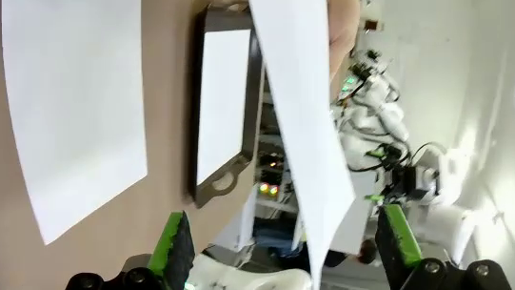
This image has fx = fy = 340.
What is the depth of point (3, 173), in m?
0.268
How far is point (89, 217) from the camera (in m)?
0.396
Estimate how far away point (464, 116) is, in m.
4.819
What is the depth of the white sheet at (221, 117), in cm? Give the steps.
Physical size ≈ 29.8 cm
Opposite edges: (218, 168), (227, 30)
Size in the image = √((227 − 218)² + (168 − 30)²) = 138 px
Distance = focal length × physical size ÷ size in the image = 340 × 29.8 ÷ 138 = 73.4 cm
